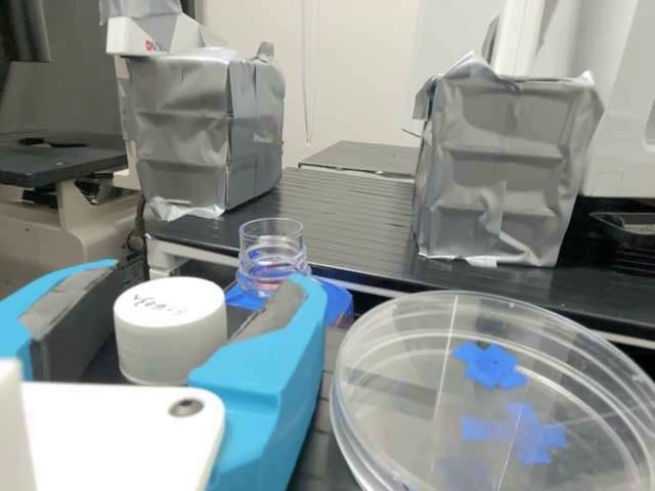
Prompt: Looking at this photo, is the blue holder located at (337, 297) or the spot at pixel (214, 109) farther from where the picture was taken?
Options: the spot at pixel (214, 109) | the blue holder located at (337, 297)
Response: the spot at pixel (214, 109)

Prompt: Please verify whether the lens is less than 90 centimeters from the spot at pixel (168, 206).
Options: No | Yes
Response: Yes

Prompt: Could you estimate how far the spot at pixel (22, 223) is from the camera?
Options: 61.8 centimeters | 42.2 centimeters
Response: 42.2 centimeters

